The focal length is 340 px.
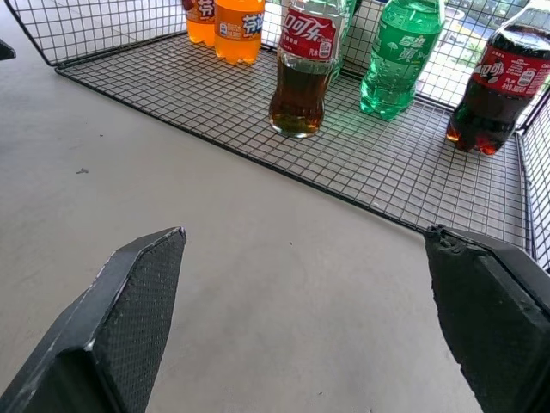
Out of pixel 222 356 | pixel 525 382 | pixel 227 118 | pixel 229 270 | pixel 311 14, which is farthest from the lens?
pixel 227 118

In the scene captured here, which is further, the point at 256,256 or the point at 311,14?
the point at 311,14

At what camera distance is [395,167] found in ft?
1.03

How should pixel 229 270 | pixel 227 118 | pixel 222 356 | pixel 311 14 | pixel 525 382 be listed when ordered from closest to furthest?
pixel 525 382, pixel 222 356, pixel 229 270, pixel 311 14, pixel 227 118

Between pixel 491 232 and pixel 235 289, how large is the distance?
0.664 feet

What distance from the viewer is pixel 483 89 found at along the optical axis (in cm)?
31.3

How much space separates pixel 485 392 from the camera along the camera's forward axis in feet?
0.23

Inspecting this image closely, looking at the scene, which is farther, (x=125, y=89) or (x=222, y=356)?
(x=125, y=89)

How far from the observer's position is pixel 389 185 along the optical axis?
0.953 feet

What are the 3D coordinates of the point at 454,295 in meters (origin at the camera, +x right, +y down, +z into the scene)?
(0.044, 0.022, 0.083)

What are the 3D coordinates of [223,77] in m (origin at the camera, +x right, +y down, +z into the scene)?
(-0.060, -0.157, 0.412)

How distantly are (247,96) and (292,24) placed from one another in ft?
0.39

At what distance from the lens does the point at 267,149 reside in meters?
0.31

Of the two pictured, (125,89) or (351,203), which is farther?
(125,89)

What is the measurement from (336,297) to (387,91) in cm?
25.3

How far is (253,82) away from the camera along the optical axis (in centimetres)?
41.0

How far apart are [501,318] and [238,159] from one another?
24.8 centimetres

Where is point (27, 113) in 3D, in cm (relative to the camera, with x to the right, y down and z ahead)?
(-21.7, -8.3, 29.7)

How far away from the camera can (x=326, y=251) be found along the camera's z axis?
22.8cm

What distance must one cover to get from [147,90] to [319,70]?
0.604ft

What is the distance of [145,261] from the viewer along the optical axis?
0.08 metres

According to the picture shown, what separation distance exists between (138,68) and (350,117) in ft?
0.82

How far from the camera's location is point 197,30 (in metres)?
0.46
